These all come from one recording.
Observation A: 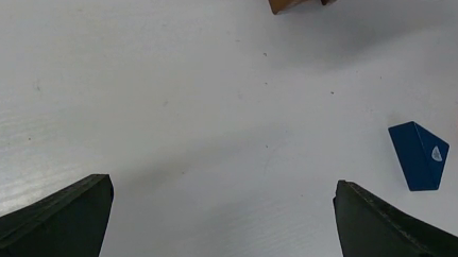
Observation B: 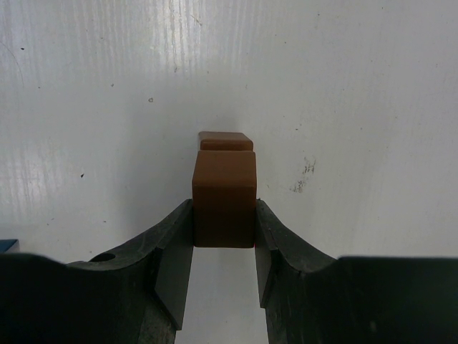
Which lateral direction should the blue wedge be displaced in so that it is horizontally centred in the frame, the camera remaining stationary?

right

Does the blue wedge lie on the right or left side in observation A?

right

